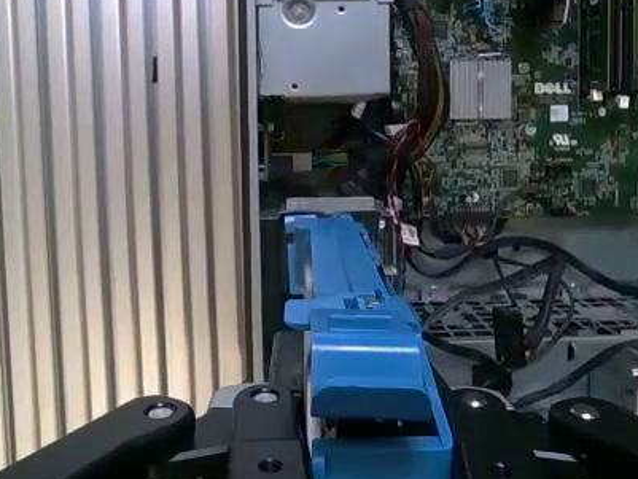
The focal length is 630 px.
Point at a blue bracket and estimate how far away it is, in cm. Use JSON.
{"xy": [368, 377], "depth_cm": 10.9}
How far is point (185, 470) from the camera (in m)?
0.11
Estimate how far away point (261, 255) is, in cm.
32.1
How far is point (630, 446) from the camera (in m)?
0.11
